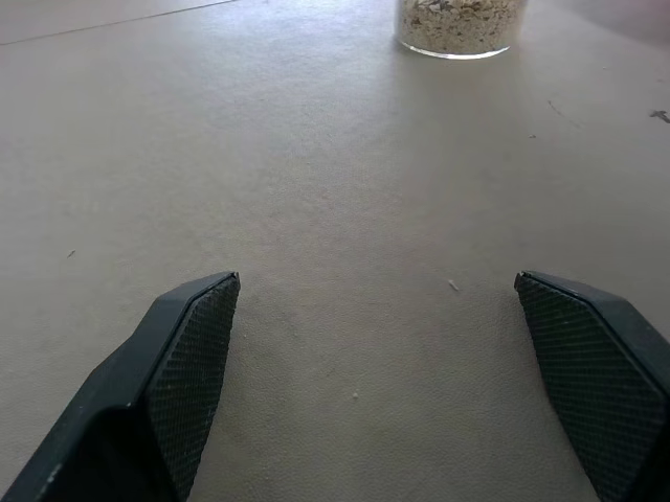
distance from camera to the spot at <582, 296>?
approx. 0.076 metres

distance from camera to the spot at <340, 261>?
approx. 0.115 metres

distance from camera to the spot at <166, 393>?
approx. 0.062 metres

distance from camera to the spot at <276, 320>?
approx. 0.103 metres

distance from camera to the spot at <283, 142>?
approx. 0.151 metres

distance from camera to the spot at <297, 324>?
approx. 0.102 metres

